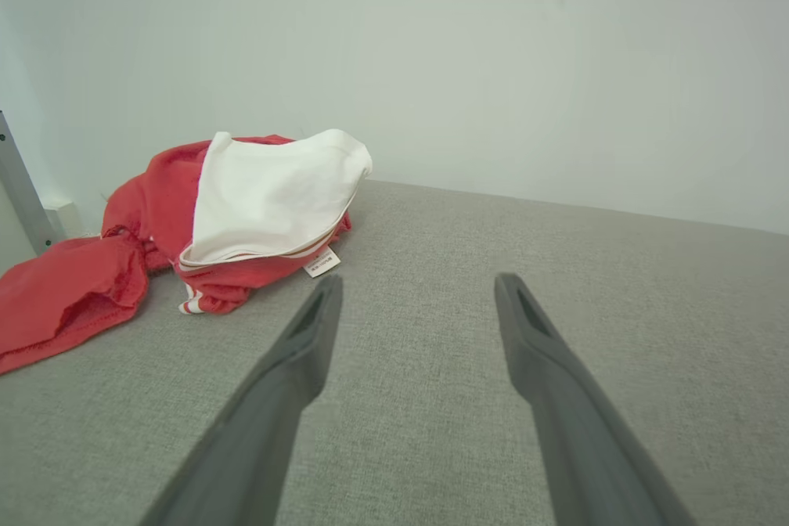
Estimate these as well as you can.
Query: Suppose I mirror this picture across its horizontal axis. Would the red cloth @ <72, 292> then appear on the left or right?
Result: left
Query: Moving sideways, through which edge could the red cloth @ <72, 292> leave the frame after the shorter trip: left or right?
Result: left
